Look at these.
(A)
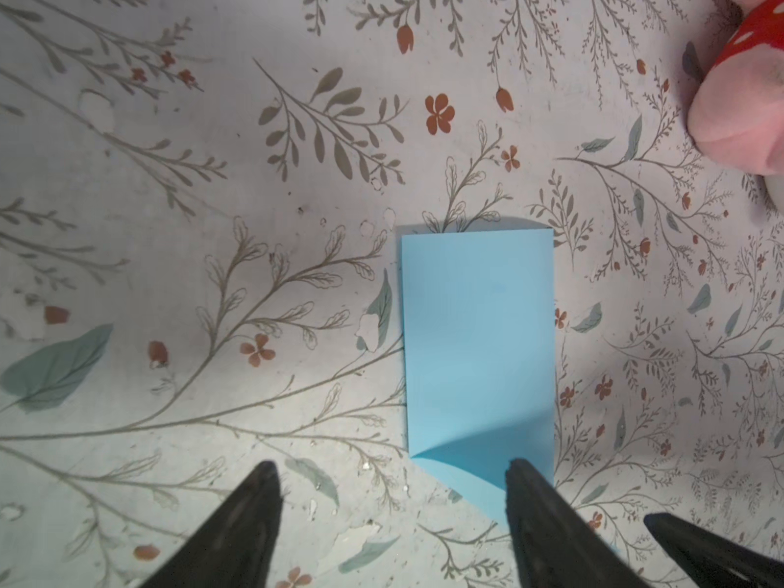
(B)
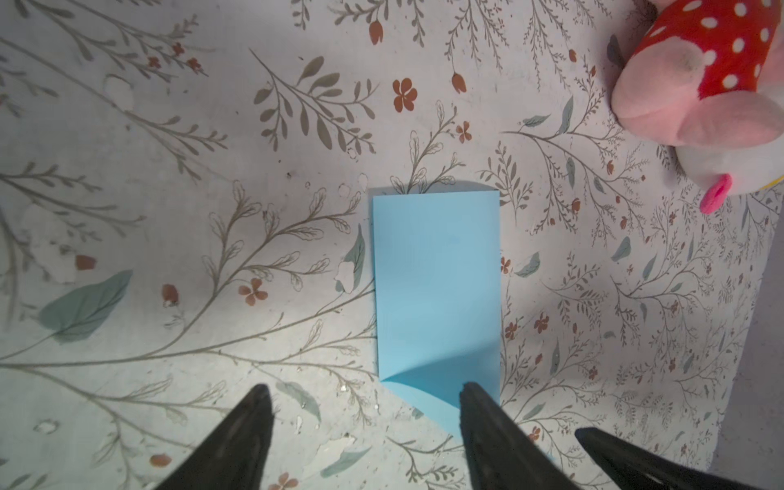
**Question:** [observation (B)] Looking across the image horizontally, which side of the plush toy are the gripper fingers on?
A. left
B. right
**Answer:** A

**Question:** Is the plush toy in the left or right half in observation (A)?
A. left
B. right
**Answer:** B

